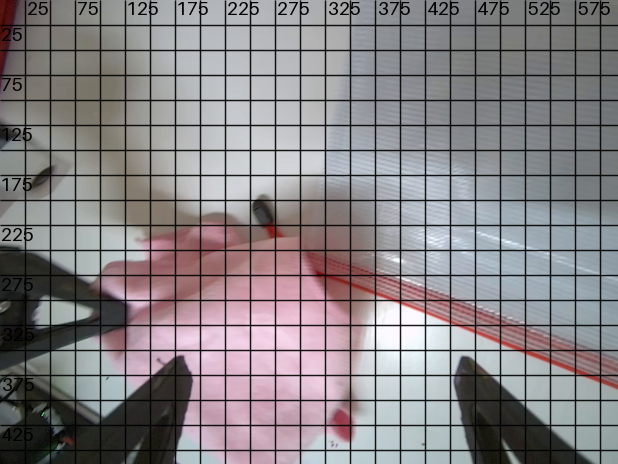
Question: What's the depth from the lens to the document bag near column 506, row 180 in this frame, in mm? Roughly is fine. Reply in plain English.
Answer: About 146 millimetres from the camera.

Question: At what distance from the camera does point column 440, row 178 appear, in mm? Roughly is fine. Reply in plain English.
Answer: Roughly 158 millimetres from the viewpoint.

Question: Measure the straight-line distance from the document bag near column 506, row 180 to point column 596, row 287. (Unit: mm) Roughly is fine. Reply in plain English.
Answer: Best guess: 74 millimetres.

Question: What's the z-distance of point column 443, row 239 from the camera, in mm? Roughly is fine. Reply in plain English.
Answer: 164 millimetres, roughly.

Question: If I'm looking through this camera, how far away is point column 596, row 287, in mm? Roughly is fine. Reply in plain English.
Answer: The depth is 141 millimetres.

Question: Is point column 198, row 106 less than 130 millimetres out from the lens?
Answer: Nope

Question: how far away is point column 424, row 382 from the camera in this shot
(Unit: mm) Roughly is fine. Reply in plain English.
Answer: Roughly 189 millimetres.

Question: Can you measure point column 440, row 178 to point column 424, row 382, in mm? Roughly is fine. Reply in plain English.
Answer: It's about 136 millimetres.

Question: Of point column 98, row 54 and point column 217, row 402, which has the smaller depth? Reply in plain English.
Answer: That's point column 217, row 402.

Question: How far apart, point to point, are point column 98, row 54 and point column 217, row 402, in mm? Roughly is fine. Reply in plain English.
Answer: Looks like 291 millimetres.

